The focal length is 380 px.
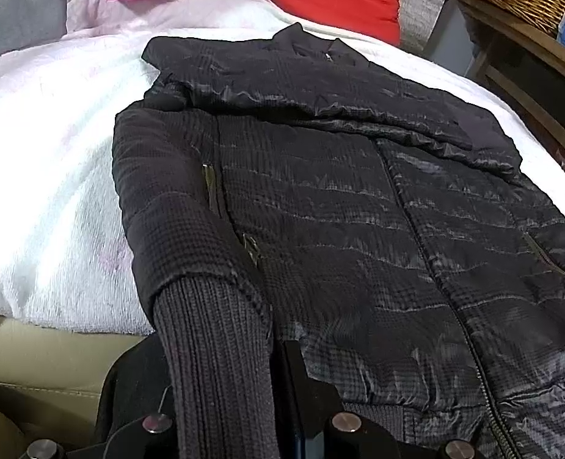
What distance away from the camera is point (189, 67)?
0.359m

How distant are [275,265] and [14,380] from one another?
0.217 metres

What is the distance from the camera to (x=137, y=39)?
51.9cm

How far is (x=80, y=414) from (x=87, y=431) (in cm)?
2.4

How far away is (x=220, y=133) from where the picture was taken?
1.101ft

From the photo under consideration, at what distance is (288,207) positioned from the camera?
0.917 feet

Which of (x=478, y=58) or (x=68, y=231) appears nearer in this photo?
(x=68, y=231)

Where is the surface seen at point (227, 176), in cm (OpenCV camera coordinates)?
(-4.3, -4.2, 29.2)

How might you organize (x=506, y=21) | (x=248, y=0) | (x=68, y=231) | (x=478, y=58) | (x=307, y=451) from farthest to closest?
(x=478, y=58) → (x=506, y=21) → (x=248, y=0) → (x=68, y=231) → (x=307, y=451)

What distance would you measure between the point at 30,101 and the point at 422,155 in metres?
0.449

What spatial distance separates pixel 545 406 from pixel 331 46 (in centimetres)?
62.6

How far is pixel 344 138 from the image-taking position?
0.375 meters

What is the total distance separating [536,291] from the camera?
264mm

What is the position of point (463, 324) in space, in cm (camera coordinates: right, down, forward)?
(12.0, 6.0, 22.1)

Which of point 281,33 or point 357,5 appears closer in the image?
point 281,33

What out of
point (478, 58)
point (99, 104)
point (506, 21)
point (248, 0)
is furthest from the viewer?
point (478, 58)

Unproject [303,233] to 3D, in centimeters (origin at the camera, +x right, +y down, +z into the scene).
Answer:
(1.5, 0.3, 26.4)

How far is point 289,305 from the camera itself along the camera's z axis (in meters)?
0.205

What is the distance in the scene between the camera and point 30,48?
1.549ft

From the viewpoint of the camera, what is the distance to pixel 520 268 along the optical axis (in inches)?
11.49

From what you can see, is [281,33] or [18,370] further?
[281,33]

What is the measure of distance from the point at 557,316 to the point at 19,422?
17.95 inches

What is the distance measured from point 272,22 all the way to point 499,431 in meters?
0.796
